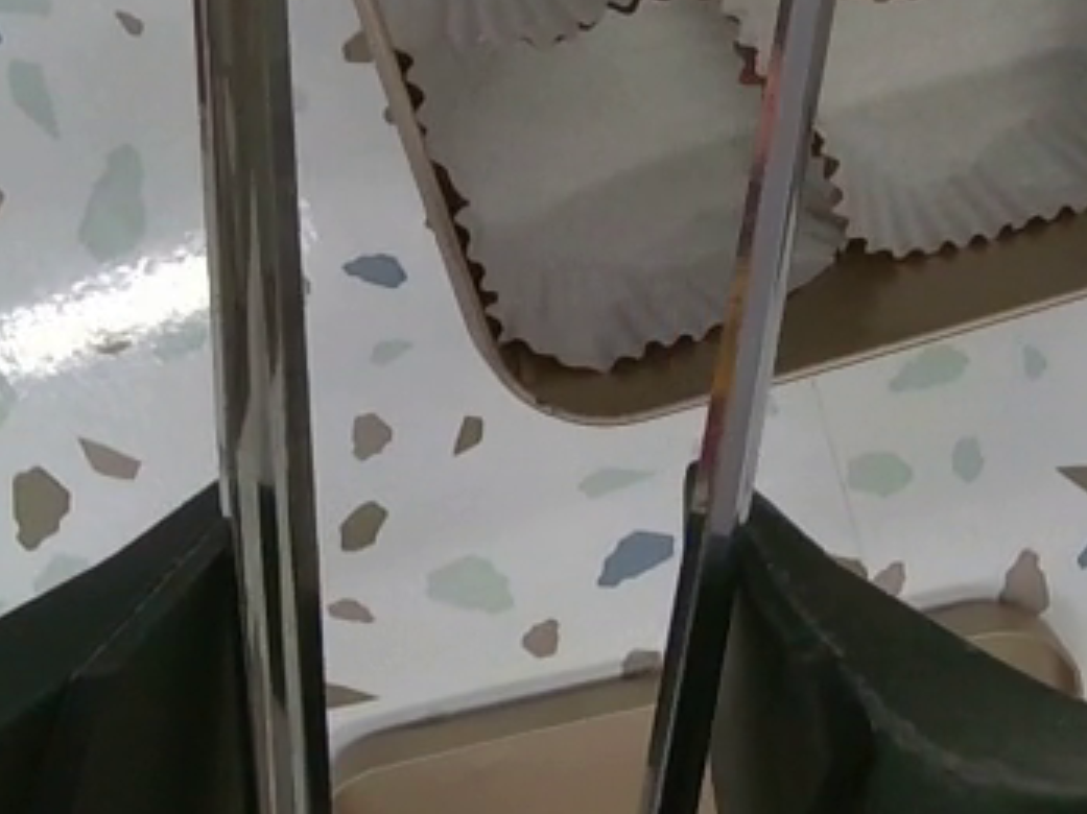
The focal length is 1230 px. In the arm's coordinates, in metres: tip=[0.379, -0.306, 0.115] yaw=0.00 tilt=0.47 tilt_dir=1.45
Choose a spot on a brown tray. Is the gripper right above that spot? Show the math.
Brown tray: pixel (881, 302)
Going straight down, the gripper lands at: (479, 296)
Error right in the image: about 0.068 m
Error up in the image: about -0.002 m
Image right, in the arm's axes = (cos(yaw), sin(yaw)) = (cos(0.00), sin(0.00)) = (1.000, 0.000)
Image up, in the arm's axes = (-sin(yaw), cos(yaw)) = (0.000, 1.000)
Move = error right * image right + error up * image up = 0.068 * (1.000, 0.000) + (-0.002) * (0.000, 1.000) = (0.068, -0.002) m
Goal = tip + move = (0.379, -0.306) + (0.068, -0.002) = (0.447, -0.308) m
Length of the move = sqrt(0.068^2 + (-0.002)^2) = 0.068 m
Lined up (within 0.02 m)? 0.068 >= 0.02, so no
